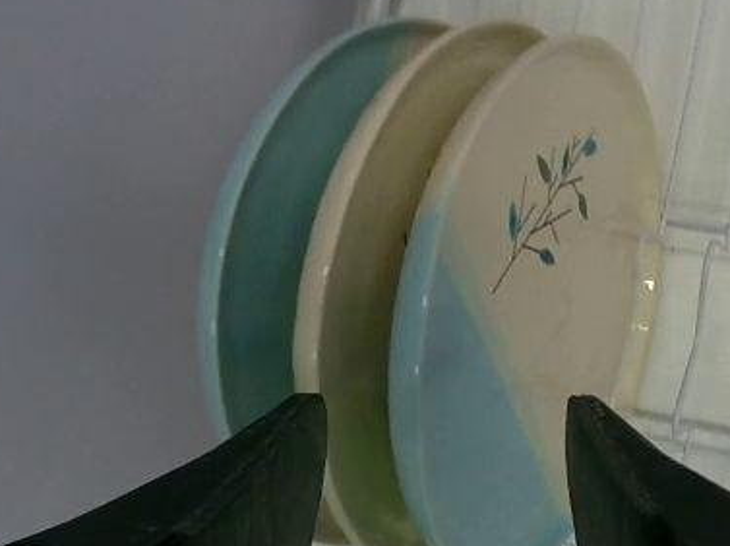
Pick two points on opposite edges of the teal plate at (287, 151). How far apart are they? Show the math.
Actual span ≈ 13.2 cm
Opposite edges: (208, 405), (368, 27)
Span in pixels = √((368 − 208)² + (405 − 27)²) = 410 px
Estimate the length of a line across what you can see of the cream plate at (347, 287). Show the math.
Actual span ≈ 15.8 cm
Opposite edges: (344, 533), (447, 34)
Span in pixels = √((447 − 344)² + (533 − 34)²) = 510 px
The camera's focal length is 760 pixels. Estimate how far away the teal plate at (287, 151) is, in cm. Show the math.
Depth = focal length × actual span / span in pixels = 760 × 13.2 / 410 = 24.5 cm
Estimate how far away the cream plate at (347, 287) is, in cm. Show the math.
Depth = focal length × actual span / span in pixels = 760 × 15.8 / 510 = 23.5 cm
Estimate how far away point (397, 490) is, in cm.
23.6
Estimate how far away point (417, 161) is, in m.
0.23
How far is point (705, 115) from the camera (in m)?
0.38
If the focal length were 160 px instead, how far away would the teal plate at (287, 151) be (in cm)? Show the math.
Depth = focal length × actual span / span in pixels = 160 × 13.2 / 410 = 5.2 cm
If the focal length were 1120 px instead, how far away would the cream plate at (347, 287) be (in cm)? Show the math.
Depth = focal length × actual span / span in pixels = 1120 × 15.8 / 510 = 34.7 cm
